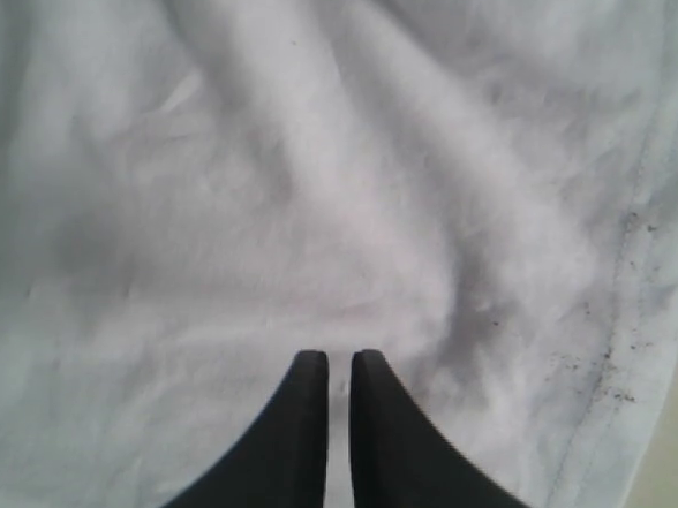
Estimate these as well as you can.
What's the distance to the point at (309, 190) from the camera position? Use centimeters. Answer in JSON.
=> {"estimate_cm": 17.4}
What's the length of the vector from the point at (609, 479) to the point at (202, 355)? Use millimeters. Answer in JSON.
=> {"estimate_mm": 126}
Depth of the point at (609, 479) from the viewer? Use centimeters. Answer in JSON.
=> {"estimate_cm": 16.7}
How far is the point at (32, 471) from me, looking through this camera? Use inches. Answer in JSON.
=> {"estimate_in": 7.5}
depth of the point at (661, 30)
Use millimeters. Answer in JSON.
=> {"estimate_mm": 158}
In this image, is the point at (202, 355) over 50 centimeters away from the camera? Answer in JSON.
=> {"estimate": false}
